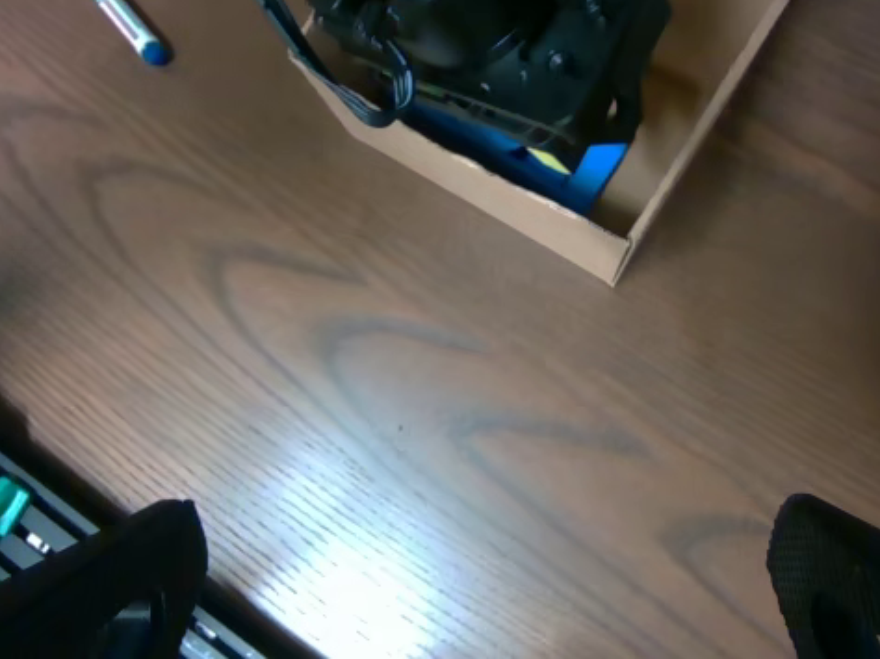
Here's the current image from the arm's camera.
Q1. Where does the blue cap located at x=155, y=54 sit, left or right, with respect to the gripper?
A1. I'd say left.

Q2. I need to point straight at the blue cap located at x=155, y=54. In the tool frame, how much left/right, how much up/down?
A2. Shift 22.4 cm left and 6.8 cm up.

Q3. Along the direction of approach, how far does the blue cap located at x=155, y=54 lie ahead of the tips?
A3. Looks like 37.1 cm.

